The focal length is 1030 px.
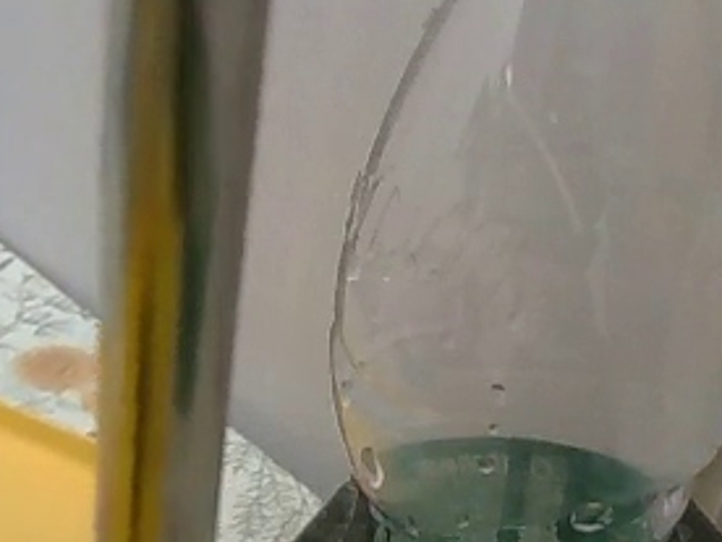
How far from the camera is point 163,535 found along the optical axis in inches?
8.41

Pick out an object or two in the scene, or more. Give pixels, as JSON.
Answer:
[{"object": "upright clear bottle", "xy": [566, 286]}]

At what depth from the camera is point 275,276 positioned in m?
0.472

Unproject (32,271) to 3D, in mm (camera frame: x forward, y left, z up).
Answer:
(605, 178, -2)

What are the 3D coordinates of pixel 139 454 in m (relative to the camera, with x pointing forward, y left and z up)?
(0.206, 0.042, -0.036)

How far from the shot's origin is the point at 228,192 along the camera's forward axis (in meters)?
0.183

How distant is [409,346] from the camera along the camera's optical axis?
0.127 meters

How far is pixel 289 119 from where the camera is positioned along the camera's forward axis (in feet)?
1.468

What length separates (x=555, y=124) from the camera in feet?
0.376

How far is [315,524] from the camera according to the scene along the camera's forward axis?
123 millimetres

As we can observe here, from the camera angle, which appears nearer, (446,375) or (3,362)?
(446,375)

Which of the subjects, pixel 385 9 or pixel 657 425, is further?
pixel 385 9

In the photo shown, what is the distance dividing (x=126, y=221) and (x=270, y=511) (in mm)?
283

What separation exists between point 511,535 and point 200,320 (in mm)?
88

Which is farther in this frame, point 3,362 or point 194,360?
point 3,362

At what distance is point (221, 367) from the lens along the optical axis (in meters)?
0.201

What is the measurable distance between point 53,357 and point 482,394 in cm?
43.8

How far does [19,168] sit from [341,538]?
0.528 meters
